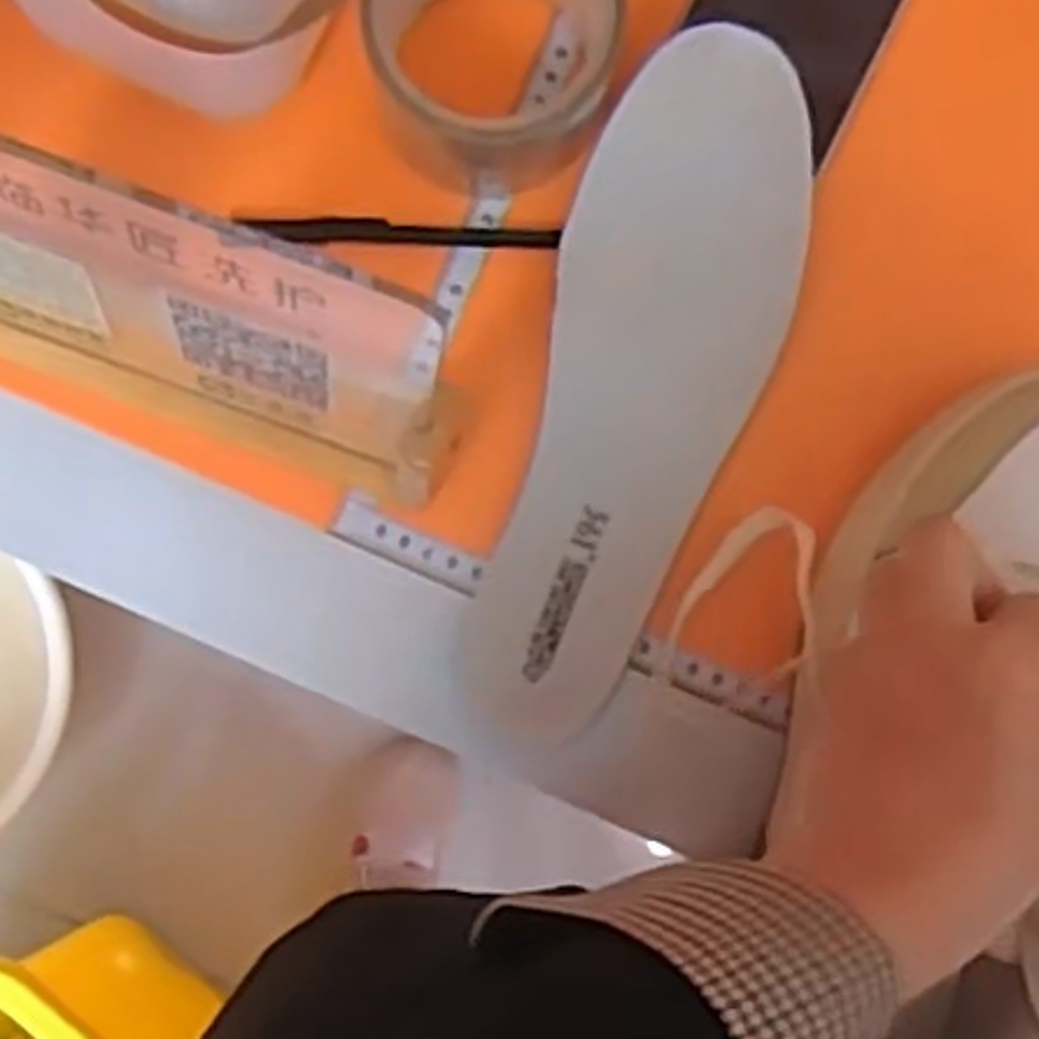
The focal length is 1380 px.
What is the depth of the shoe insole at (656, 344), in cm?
50.7
